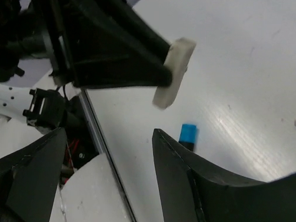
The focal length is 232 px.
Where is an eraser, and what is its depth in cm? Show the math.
Location: (173, 72)
Edge pixels: (159, 108), (185, 38)
Apparent span = √((185 − 159)² + (108 − 38)²) = 75 px
True span ≈ 5.5 cm
Depth = focal length × true span / apparent span = 232 × 5.5 / 75 = 17.0 cm
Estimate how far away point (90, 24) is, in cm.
17.6
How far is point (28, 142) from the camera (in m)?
0.680
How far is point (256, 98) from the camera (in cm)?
36.9
